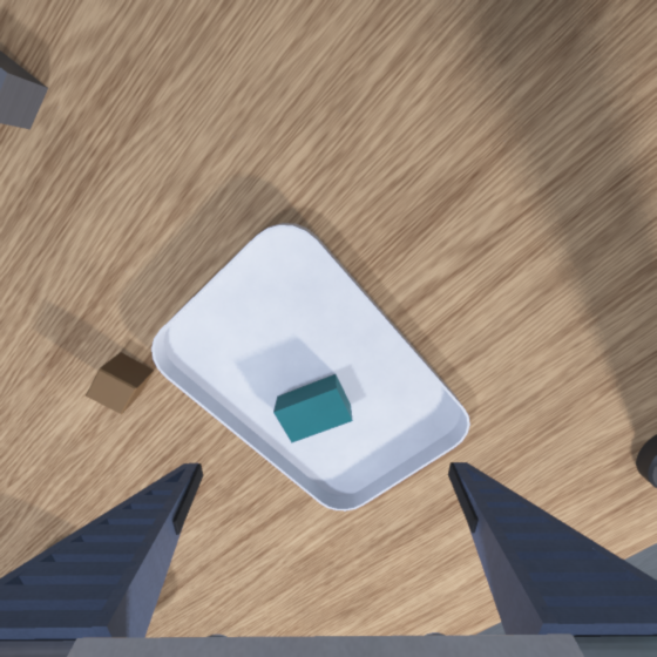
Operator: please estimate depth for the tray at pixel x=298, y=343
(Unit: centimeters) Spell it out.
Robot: thirty-five centimetres
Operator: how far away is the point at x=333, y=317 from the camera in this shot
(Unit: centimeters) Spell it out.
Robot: thirty-four centimetres
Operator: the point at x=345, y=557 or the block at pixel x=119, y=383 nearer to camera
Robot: the block at pixel x=119, y=383
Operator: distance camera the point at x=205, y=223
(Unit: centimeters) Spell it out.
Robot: thirty-one centimetres
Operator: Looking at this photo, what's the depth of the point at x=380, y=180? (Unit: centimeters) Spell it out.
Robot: thirty centimetres
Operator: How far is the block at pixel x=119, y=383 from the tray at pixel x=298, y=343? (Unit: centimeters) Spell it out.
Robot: eighteen centimetres
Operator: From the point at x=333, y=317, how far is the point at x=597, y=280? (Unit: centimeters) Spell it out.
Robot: twenty-six centimetres
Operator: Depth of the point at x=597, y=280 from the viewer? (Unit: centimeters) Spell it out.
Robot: thirty-three centimetres
